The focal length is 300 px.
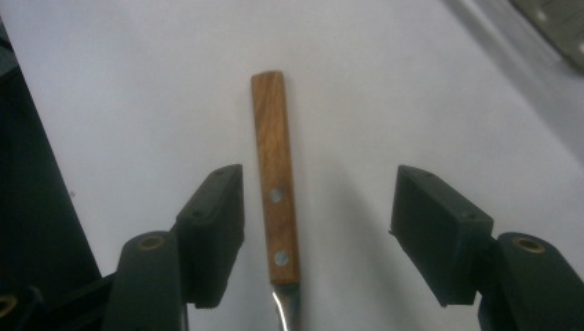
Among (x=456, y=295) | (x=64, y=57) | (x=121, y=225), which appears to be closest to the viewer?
(x=456, y=295)

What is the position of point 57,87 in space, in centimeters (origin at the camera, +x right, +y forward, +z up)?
(-13.6, 17.2, 4.5)

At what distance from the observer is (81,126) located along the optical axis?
6.52 inches

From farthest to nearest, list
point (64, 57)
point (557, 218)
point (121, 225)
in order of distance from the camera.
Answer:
1. point (64, 57)
2. point (121, 225)
3. point (557, 218)

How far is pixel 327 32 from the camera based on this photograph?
6.16 inches

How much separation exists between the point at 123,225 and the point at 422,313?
149mm

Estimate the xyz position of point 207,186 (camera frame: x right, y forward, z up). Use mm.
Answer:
(-25, 87, -6)

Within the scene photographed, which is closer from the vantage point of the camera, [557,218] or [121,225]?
[557,218]

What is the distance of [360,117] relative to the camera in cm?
14.7

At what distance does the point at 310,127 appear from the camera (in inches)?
5.87

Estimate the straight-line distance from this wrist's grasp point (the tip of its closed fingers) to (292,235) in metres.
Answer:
0.030

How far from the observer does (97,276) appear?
15.1cm

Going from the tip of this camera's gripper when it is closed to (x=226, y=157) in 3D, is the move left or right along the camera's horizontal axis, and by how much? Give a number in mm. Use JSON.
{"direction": "left", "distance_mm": 42}

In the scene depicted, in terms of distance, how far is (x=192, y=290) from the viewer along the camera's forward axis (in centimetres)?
7.2

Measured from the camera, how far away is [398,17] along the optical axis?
0.501 ft

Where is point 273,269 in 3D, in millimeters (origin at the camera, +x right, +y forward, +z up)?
(-8, 128, -45)

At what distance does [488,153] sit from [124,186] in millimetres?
179

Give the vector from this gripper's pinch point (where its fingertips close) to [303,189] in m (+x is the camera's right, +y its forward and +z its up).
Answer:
(-0.003, 0.032, -0.005)

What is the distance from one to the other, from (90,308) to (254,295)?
84 millimetres

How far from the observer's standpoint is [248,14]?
0.164 m

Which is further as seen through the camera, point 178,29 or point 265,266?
point 178,29

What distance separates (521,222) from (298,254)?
98 mm

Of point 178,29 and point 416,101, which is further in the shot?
point 178,29

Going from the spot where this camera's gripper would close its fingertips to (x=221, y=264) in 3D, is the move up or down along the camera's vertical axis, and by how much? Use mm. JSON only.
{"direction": "down", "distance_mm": 18}

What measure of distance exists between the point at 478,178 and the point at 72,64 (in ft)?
0.742

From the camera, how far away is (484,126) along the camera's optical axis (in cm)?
13.9

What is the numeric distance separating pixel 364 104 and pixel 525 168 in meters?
0.077
